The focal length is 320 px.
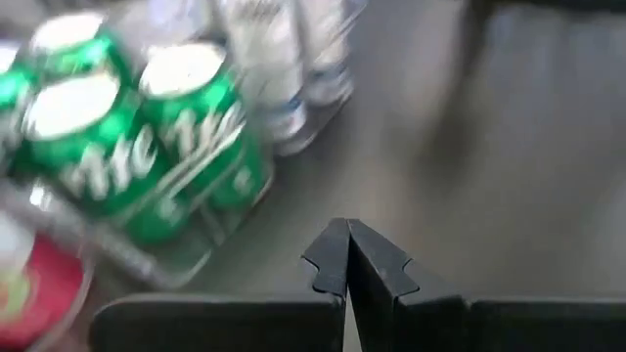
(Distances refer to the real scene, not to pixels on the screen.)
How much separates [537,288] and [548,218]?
0.072 m

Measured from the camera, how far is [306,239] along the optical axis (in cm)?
27.9

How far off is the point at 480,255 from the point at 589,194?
131 mm

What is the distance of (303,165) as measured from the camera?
1.100 ft

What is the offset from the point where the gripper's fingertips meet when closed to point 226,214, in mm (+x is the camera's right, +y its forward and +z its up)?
(-91, 177, -13)

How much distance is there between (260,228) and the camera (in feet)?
0.949

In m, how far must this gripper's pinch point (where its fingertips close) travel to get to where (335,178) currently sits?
0.213

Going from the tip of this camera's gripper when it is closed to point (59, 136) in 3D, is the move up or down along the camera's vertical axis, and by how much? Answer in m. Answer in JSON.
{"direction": "up", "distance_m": 0.045}

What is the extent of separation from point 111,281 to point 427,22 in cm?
56.4

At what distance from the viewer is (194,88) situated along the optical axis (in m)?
0.212

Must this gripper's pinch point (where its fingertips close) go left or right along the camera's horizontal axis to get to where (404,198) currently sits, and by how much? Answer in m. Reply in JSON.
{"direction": "right", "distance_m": 0.074}

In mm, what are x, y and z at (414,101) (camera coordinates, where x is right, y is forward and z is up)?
(122, 393, 97)

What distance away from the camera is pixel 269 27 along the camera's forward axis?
0.840ft

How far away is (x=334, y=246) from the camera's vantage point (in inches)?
3.17

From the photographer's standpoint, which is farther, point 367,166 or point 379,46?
point 379,46

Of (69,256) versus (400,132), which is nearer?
(69,256)

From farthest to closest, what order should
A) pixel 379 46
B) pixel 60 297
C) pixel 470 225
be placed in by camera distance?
pixel 379 46 → pixel 470 225 → pixel 60 297

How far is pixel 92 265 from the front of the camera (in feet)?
0.871

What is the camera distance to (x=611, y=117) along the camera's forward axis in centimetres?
35.3

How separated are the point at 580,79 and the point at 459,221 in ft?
0.963

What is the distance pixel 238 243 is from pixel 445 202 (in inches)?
7.60

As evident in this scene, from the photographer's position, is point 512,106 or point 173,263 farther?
point 512,106

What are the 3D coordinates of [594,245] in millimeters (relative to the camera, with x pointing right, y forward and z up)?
(229, 258, -55)

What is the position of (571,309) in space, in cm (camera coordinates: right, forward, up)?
(2.8, 3.5, -1.4)

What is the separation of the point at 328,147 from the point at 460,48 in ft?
0.918

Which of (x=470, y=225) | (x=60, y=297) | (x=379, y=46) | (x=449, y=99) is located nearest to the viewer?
(x=60, y=297)

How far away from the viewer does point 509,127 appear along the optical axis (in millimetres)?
353
